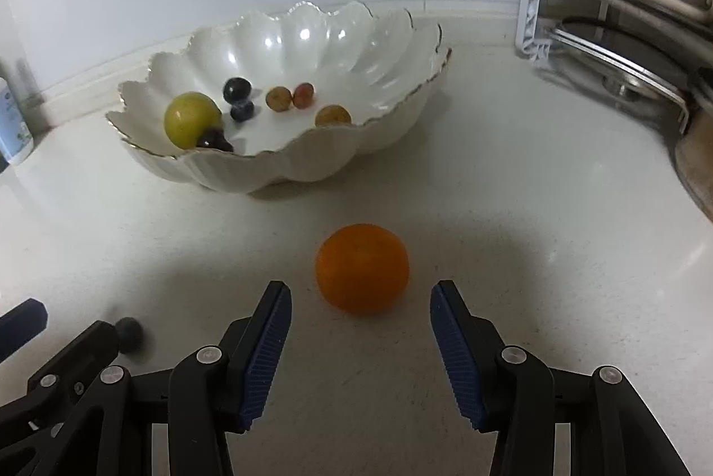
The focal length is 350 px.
What depth would a depth sensor at the camera report for the orange @ x=362, y=268?
15.2 centimeters
Say the depth of the white scalloped bowl @ x=390, y=140.
21.8 centimeters
Teleop here, how wide is the orange @ x=362, y=268 so I can set the jaws?
4.5 centimeters
